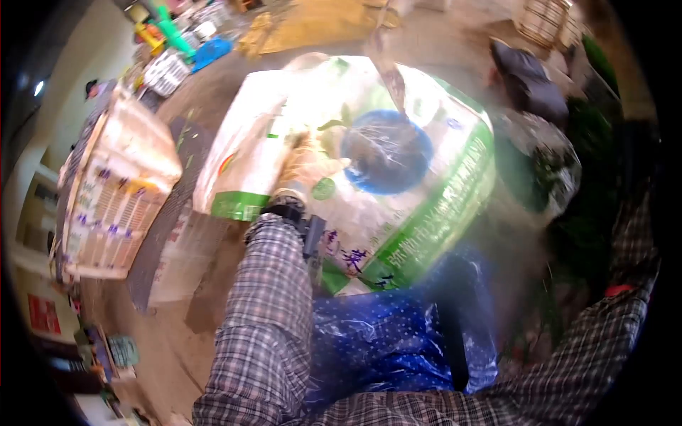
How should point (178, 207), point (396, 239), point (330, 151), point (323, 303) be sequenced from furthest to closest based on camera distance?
point (178, 207), point (330, 151), point (396, 239), point (323, 303)

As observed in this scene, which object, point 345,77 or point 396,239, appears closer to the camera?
point 396,239

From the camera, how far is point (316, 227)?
0.360 metres

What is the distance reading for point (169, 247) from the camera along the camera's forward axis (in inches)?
24.14

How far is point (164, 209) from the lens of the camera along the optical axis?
0.549 meters

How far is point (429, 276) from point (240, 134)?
1.951 ft

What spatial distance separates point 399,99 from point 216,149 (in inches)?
21.54

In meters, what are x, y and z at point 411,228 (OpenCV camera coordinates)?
(0.127, 0.048, 0.351)

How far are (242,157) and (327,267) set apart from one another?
0.861 ft

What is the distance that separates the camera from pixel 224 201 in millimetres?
387

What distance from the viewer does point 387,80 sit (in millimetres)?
261

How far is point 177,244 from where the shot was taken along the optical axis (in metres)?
0.641

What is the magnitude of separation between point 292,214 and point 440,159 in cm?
27.9

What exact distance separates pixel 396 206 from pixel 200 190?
0.496 m

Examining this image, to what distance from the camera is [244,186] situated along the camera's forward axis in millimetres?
368

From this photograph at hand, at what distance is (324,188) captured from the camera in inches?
16.52

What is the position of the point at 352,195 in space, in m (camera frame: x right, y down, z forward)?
(0.032, -0.009, 0.397)

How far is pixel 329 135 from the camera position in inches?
18.12

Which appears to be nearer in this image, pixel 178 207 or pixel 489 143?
pixel 489 143

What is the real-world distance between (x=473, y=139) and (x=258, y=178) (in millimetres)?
434

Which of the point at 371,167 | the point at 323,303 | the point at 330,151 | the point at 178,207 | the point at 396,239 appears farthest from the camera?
the point at 178,207

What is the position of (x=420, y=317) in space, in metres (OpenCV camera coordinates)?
(0.144, 0.199, 0.310)

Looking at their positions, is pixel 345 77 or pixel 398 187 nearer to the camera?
pixel 398 187
